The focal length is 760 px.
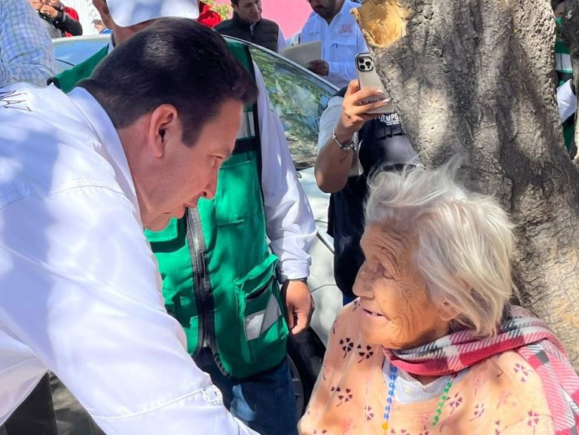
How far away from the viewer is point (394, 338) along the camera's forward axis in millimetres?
2133

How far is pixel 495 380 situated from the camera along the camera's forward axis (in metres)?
1.98

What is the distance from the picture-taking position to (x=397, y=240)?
2119mm

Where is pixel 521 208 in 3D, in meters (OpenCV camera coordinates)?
(0.57, -0.02, 1.90)

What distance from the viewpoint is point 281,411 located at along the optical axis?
2.73 m

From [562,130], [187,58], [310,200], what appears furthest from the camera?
[310,200]

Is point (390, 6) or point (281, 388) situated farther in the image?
point (281, 388)

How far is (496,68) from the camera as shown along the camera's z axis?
1.76 metres

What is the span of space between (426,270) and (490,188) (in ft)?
0.95

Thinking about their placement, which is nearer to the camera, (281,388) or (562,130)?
(562,130)

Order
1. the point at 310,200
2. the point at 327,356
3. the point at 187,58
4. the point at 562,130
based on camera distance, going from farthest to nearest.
the point at 310,200 → the point at 327,356 → the point at 562,130 → the point at 187,58

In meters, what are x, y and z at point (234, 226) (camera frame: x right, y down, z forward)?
(-0.18, 0.03, 2.55)

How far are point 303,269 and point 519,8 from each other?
4.50 ft

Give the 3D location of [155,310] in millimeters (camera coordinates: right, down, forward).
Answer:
(-205, 141, 1161)

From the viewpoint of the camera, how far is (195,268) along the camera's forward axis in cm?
248

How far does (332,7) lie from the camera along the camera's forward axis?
6652 mm

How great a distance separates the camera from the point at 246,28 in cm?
651

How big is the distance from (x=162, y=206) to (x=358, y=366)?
3.32ft

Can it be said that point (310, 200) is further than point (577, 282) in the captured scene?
Yes

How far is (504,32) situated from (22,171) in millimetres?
1115

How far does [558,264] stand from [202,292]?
112 cm

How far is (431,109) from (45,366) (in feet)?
3.46

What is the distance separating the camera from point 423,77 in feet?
5.93
